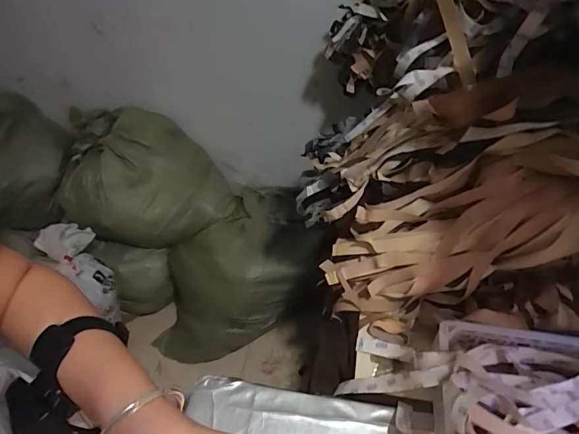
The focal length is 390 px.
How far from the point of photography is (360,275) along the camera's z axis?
0.762 m

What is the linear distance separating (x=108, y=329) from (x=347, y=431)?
48.0cm

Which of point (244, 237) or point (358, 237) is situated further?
point (244, 237)

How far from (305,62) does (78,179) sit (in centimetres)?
84.2

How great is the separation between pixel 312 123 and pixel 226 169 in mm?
426

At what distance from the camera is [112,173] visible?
1246mm

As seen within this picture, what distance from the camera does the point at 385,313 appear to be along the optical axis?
0.755 metres

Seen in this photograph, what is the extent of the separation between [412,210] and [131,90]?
4.012 ft

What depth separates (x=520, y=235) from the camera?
617mm

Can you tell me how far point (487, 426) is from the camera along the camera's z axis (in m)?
0.490

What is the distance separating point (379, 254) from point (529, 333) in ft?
0.867

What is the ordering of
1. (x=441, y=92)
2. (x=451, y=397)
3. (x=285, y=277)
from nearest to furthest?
(x=451, y=397), (x=441, y=92), (x=285, y=277)

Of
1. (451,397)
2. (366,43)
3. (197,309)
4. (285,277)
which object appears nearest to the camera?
(451,397)

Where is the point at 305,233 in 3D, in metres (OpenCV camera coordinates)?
(0.062, 0.064, 1.505)

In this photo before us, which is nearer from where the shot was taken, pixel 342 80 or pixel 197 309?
pixel 342 80

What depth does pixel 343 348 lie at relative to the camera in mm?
1429

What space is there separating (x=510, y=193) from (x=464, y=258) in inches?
4.92

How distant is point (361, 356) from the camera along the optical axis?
2.424 feet

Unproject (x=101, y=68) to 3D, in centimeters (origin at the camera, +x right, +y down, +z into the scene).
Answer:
(-69.1, -54.5, 144.1)

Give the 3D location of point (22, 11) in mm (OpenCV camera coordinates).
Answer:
(-928, -715, 1363)

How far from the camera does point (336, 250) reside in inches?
31.72

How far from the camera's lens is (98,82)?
1498 mm

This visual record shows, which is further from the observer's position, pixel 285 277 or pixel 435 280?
pixel 285 277
